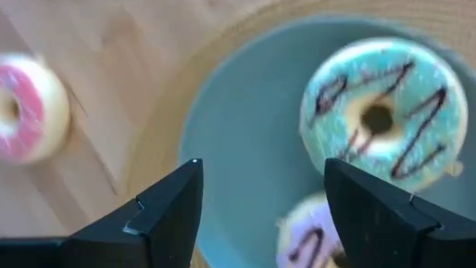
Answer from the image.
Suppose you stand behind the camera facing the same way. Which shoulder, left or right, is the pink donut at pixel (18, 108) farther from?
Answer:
right
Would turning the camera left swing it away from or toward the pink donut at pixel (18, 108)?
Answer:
toward
